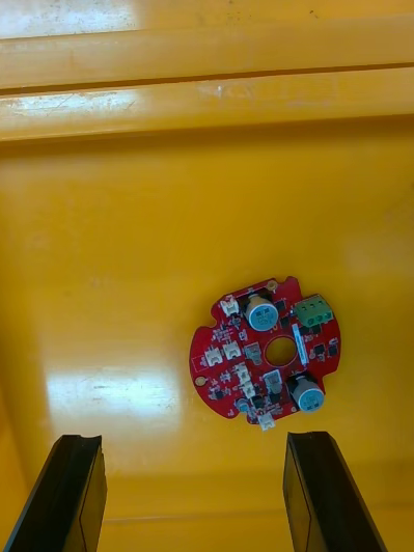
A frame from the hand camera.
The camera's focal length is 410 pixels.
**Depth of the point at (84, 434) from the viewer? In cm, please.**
It's roughly 27.1 cm from the lens.

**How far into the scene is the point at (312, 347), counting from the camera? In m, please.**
About 0.242 m.

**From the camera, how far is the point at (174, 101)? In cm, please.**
Roughly 13.7 cm from the viewpoint.

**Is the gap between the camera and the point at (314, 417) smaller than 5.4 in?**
no

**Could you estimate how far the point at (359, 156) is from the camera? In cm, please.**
Somewhere near 20.7 cm.

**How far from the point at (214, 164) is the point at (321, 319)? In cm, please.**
10.3 cm or so.

